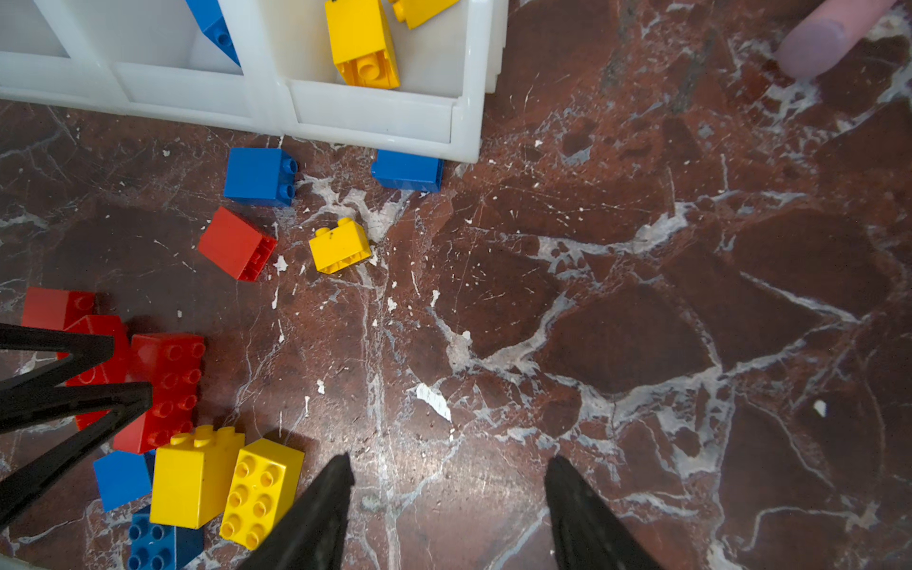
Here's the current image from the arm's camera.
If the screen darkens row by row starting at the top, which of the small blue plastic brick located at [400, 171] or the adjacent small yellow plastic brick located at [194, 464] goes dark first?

the small blue plastic brick

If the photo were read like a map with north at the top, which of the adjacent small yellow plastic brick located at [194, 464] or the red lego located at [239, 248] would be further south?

the adjacent small yellow plastic brick

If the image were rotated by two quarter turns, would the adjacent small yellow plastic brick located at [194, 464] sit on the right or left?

right

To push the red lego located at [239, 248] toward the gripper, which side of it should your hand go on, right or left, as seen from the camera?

left

